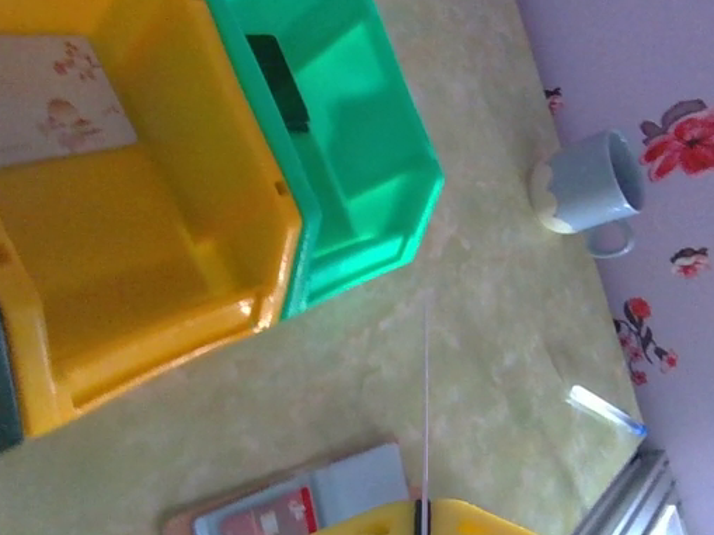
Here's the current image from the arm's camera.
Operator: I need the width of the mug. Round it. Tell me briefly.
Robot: 11 centimetres or so.
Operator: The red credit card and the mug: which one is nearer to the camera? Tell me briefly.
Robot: Going with the red credit card.
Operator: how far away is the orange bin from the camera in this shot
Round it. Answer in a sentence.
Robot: I'd estimate 26 centimetres.
